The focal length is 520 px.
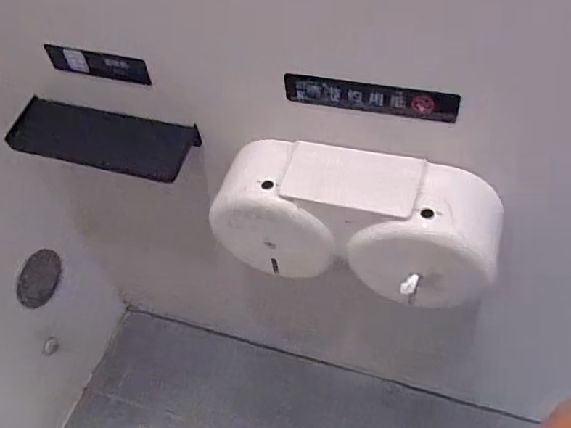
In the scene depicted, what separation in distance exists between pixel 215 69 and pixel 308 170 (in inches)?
6.40

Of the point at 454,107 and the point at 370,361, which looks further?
the point at 370,361

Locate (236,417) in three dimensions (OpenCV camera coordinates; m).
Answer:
(-0.109, 0.452, 1.155)

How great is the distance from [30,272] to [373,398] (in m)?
0.75

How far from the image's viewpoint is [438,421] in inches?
43.39

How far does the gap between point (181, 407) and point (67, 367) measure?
261 millimetres

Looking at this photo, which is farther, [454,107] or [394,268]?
[394,268]

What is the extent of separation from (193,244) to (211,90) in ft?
1.24

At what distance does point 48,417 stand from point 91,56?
75.2cm

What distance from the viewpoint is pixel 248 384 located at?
1.19 meters

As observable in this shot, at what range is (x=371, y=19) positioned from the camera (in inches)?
17.74

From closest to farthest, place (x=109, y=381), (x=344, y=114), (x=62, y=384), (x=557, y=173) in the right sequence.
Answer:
(x=557, y=173)
(x=344, y=114)
(x=62, y=384)
(x=109, y=381)

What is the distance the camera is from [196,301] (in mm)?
1012

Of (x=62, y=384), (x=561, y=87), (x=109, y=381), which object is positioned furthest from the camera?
(x=109, y=381)

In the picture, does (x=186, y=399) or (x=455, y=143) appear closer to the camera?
(x=455, y=143)

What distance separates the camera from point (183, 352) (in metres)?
1.21

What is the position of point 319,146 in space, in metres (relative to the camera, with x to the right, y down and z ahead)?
(0.043, -0.086, 0.654)

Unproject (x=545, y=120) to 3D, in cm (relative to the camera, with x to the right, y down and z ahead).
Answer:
(25.5, -9.2, 50.7)

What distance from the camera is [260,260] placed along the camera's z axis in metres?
0.72

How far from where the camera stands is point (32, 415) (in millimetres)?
1022

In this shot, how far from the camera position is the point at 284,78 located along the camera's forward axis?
0.60 meters

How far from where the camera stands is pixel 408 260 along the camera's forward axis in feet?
2.05

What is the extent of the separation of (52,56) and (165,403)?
0.79 m
